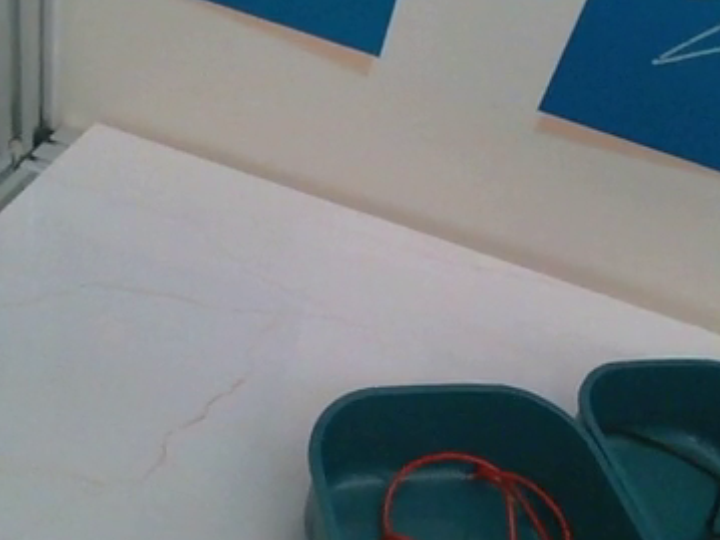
- At what distance from the camera does the spot at (504, 111) appear?
[A] 0.332 meters
[B] 0.599 meters
[C] 0.184 meters
- B
- Depth reading at the spot at (13, 115)?
[A] 1.079 meters
[B] 0.641 meters
- B
- What depth does the camera see the spot at (61, 51) at?
[A] 1.432 meters
[B] 0.636 meters
[C] 0.954 meters
- B
- Distance, the spot at (61, 51) to the spot at (107, 211)?
[A] 0.082 meters
[B] 0.042 meters
[C] 0.157 meters
- C
- Please tell me whether the spot at (444, 442) or the spot at (107, 211) is farther from the camera.
[A] the spot at (444, 442)
[B] the spot at (107, 211)
- B
- Give the depth of the spot at (618, 270) relative to the camera.
[A] 2.928 meters
[B] 6.184 meters
[C] 1.386 meters
[D] 0.656 meters
- D
- What's the distance from my viewpoint to the spot at (261, 360)?
[A] 0.336 meters
[B] 0.742 meters
[C] 0.226 meters
[D] 0.499 meters
- D
